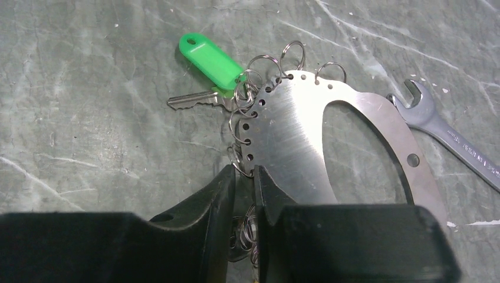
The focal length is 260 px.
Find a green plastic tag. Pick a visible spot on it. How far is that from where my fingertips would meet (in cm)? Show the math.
Where the fingertips would meet: pixel (244, 172), depth ≈ 14.9 cm
Green plastic tag: pixel (200, 50), depth ≈ 15.9 cm
Ahead = object depth − fingertip depth = 15.9 − 14.9 = 1.0 cm
Right of the fingertips ≈ -2.8 cm
Down from the fingertips ≈ -7.5 cm
Distance = √(ahead² + right² + down²) = √(1.0² + (-2.8)² + (-7.5)²) = 8.1 cm
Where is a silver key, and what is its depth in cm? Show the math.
Location: (205, 97)
Edges: (168, 99), (233, 101)
Size in the image = √((233 − 168)² + (101 − 99)²) = 65 px
True size ≈ 4.0 cm
Distance from the camera = focal length × true size ÷ size in the image = 260 × 4.0 ÷ 65 = 16.0 cm
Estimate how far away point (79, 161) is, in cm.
14.3
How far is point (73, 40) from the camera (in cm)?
15.3
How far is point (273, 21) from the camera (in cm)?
18.0
